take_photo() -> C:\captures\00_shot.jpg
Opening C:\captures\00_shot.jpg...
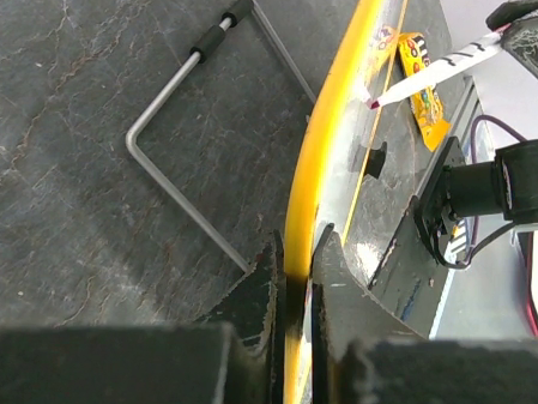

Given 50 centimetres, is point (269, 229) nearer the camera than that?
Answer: yes
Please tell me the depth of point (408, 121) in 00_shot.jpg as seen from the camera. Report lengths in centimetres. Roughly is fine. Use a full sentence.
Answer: The range from the camera to point (408, 121) in 00_shot.jpg is 51 centimetres.
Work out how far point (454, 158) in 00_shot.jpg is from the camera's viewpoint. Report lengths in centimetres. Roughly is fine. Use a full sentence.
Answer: The camera is separated from point (454, 158) in 00_shot.jpg by 59 centimetres.
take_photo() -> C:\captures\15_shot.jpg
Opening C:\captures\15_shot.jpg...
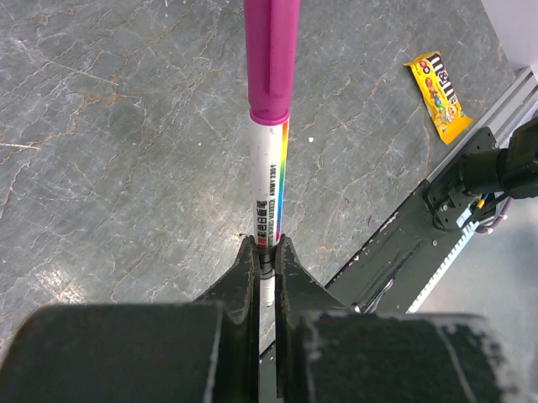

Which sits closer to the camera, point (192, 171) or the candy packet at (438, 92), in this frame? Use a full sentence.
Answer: Between point (192, 171) and the candy packet at (438, 92), the lens is nearest to point (192, 171).
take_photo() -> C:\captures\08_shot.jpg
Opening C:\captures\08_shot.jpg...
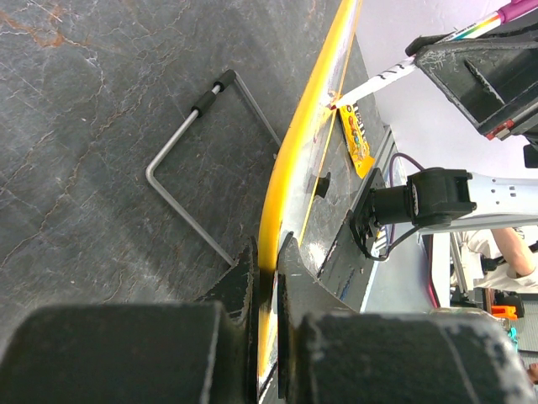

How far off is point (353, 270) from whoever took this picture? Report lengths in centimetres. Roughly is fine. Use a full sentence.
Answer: In this image, the depth of point (353, 270) is roughly 48 centimetres.
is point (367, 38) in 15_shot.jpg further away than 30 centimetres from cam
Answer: yes
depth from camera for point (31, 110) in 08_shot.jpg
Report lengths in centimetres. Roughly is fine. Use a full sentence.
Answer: The distance from the camera to point (31, 110) in 08_shot.jpg is 17 centimetres.
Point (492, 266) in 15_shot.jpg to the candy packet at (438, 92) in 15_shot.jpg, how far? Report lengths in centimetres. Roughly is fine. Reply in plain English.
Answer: Straight-line distance, point (492, 266) in 15_shot.jpg to the candy packet at (438, 92) in 15_shot.jpg: 30 centimetres.
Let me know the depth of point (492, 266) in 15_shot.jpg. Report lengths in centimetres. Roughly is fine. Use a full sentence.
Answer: Point (492, 266) in 15_shot.jpg is at a depth of 54 centimetres.
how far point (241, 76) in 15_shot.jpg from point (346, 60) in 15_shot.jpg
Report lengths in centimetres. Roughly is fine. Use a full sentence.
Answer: The real-world distance between point (241, 76) in 15_shot.jpg and point (346, 60) in 15_shot.jpg is approximately 16 centimetres.
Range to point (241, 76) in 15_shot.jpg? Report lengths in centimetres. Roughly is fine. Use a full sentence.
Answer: The estimated depth of point (241, 76) in 15_shot.jpg from the camera is 36 centimetres.
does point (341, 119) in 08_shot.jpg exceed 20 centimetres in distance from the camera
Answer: yes
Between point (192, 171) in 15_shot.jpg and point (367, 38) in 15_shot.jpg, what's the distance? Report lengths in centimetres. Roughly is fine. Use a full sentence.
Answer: A string stretched from point (192, 171) in 15_shot.jpg to point (367, 38) in 15_shot.jpg would measure 31 centimetres.
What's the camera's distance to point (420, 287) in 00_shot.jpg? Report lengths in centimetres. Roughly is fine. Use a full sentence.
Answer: Point (420, 287) in 00_shot.jpg is at a depth of 47 centimetres.
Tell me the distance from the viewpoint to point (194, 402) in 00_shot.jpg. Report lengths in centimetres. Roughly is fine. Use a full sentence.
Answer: Seen from the camera, point (194, 402) in 00_shot.jpg lies at a depth of 3 centimetres.
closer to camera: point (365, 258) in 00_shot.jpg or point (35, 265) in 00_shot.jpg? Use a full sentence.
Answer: Of point (365, 258) in 00_shot.jpg and point (35, 265) in 00_shot.jpg, the lower depth value goes to point (35, 265) in 00_shot.jpg.
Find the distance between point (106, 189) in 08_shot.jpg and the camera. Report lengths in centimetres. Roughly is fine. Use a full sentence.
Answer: Point (106, 189) in 08_shot.jpg lies at roughly 20 centimetres from the camera.
